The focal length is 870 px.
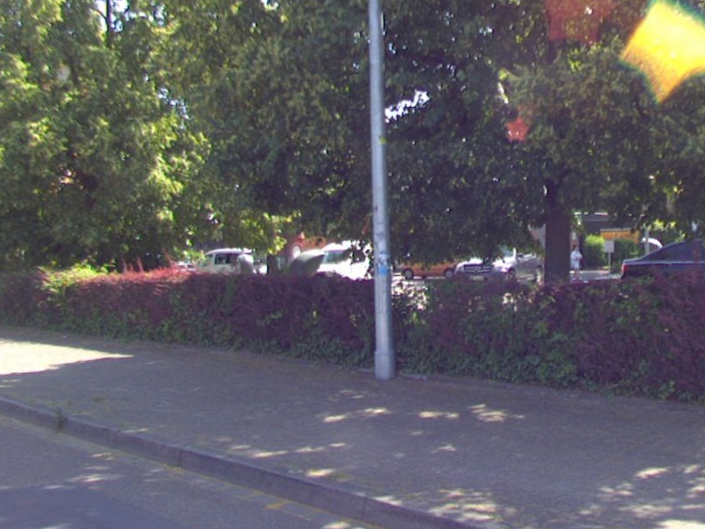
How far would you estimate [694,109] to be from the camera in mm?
7364

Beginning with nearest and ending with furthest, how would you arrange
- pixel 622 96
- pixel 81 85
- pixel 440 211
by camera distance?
pixel 622 96
pixel 440 211
pixel 81 85

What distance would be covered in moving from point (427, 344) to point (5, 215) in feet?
41.2

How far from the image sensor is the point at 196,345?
12317mm

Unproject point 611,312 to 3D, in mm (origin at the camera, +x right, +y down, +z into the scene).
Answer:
(2248, 403, 7385)

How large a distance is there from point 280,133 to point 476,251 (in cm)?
334

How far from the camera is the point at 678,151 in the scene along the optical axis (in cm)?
817

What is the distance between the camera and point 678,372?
6.96m

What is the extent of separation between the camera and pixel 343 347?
9812 mm

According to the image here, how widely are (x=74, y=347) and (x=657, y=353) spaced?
953 cm

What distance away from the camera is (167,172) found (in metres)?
17.7

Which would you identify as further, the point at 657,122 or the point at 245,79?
the point at 245,79

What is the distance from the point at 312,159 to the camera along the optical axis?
10.4 meters

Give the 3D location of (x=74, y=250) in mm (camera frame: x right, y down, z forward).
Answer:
(-6057, -295, 20047)

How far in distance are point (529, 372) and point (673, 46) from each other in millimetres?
3108

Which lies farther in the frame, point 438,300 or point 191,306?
point 191,306

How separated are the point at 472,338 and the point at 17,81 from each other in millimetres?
11665

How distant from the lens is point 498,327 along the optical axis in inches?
323

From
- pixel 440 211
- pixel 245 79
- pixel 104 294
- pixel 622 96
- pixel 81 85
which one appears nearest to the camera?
pixel 622 96

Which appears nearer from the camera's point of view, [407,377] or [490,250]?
[407,377]

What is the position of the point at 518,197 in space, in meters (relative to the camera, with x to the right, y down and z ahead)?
(2.09, -0.81, 10.77)

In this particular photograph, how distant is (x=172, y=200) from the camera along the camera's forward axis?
58.5ft

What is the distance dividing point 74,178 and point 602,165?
15065 millimetres
